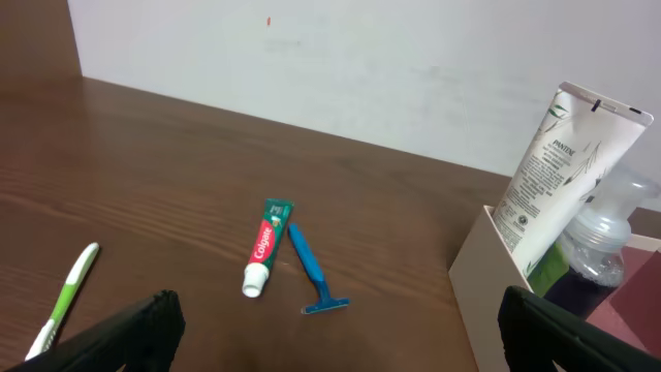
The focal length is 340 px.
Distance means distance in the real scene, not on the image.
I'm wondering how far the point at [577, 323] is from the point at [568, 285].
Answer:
~238 millimetres
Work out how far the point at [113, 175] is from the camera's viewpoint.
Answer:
~400 millimetres
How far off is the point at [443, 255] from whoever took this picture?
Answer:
~388 millimetres
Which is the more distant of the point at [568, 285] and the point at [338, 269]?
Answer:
The point at [338, 269]
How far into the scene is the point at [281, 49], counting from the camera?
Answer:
~559 millimetres
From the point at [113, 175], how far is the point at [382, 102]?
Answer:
~414 millimetres
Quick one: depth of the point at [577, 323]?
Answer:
~72 millimetres
